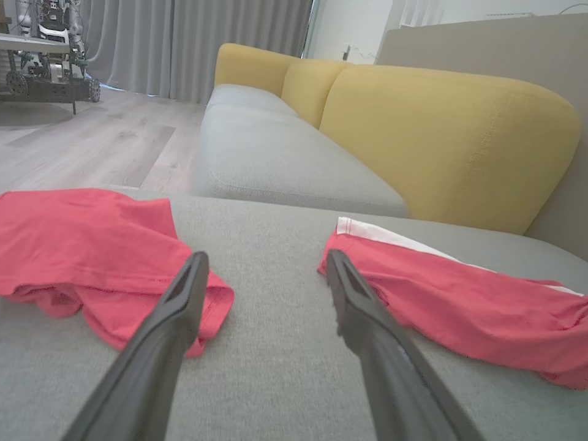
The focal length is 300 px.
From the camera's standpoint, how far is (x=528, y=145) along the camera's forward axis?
0.699 metres

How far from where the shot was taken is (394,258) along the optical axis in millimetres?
385

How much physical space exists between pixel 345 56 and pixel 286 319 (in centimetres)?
218.9

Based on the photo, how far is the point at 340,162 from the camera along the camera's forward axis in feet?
2.898

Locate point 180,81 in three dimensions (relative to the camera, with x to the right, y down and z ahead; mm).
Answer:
(-1140, -1404, 2868)

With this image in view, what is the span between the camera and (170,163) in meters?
1.480

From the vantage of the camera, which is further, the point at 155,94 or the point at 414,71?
the point at 155,94

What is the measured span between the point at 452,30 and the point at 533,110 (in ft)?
2.406

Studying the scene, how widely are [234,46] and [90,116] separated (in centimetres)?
120.0

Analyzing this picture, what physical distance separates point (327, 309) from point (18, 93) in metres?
2.514

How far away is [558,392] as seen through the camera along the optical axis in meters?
0.307

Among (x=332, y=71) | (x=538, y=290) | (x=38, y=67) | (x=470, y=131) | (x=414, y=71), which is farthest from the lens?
(x=38, y=67)

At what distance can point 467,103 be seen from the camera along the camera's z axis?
0.742 metres

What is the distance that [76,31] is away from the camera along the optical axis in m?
1.893

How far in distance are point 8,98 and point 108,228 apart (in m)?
2.301

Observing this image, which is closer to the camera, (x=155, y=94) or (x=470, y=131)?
(x=470, y=131)

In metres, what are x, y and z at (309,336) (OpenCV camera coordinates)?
(0.014, 0.107, 0.282)

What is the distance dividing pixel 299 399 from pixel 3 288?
9.71 inches

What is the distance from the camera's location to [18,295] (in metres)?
0.216

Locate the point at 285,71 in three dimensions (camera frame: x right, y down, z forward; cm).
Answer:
(-6.7, -116.9, 231.4)

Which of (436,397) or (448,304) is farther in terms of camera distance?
(448,304)

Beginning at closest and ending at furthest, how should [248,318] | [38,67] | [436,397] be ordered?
[436,397] < [248,318] < [38,67]

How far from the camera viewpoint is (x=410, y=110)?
91.5 centimetres
